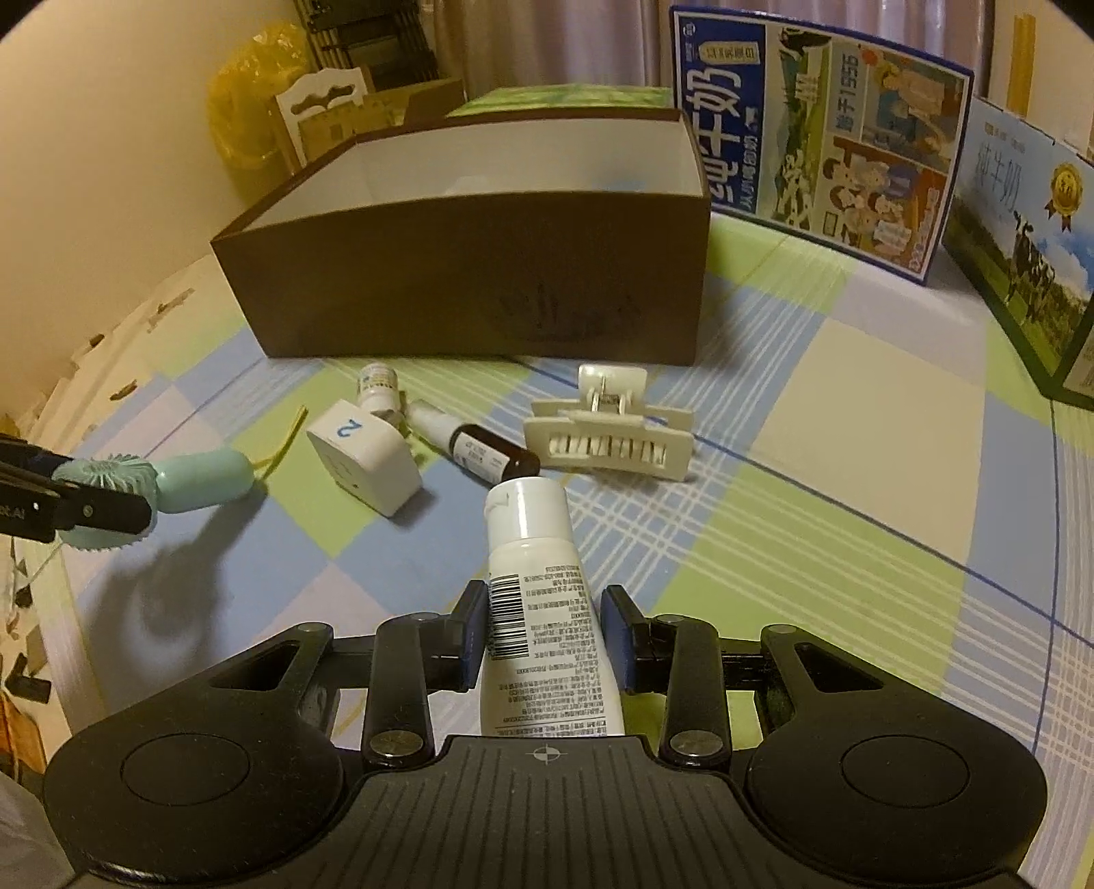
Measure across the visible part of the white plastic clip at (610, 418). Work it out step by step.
Actual size ~ 8.4 cm
Edges: (532, 411), (691, 427)
Size in pixels = sqrt((691 - 532)**2 + (427 - 411)**2) = 160 px
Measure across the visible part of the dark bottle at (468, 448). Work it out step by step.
Actual size ~ 2.3 cm
Edges: (460, 465), (480, 426)
Size in pixels = sqrt((480 - 460)**2 + (465 - 426)**2) = 44 px
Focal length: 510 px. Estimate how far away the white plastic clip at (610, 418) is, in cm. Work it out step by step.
Depth = focal length * actual size / size in pixels = 510 * 8.4 / 160 = 26.8 cm
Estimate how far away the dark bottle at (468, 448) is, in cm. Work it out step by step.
Depth = focal length * actual size / size in pixels = 510 * 2.3 / 44 = 26.7 cm
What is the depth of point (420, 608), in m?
0.230
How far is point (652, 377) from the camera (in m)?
0.314
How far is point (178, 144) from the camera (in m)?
1.013
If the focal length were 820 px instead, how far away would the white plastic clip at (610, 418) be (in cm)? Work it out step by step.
Depth = focal length * actual size / size in pixels = 820 * 8.4 / 160 = 43.0 cm
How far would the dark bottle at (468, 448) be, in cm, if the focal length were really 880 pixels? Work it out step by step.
Depth = focal length * actual size / size in pixels = 880 * 2.3 / 44 = 46.0 cm
